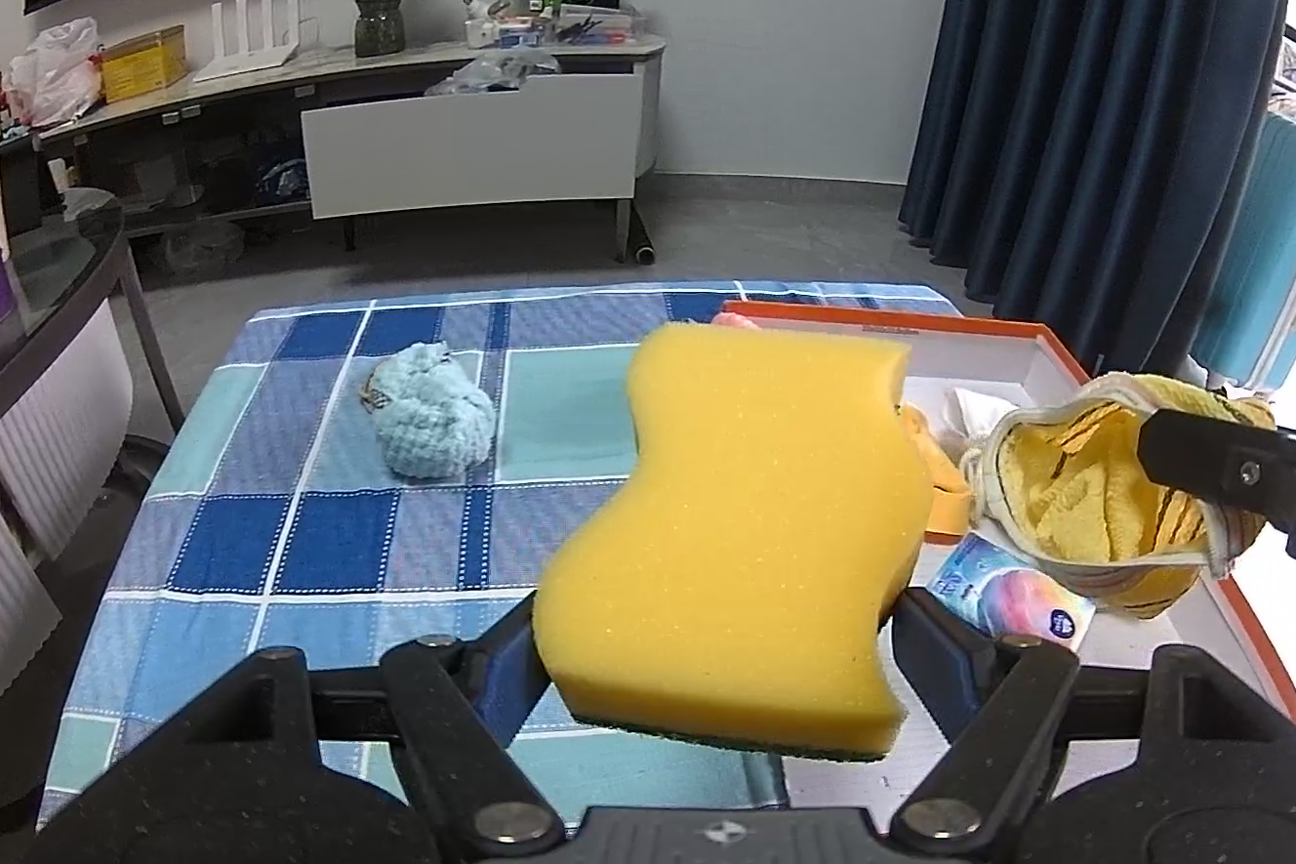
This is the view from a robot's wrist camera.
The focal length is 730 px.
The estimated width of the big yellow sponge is 0.058 m.
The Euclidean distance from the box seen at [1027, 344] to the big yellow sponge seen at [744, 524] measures 0.387 m.
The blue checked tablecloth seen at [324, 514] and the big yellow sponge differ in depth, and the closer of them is the big yellow sponge.
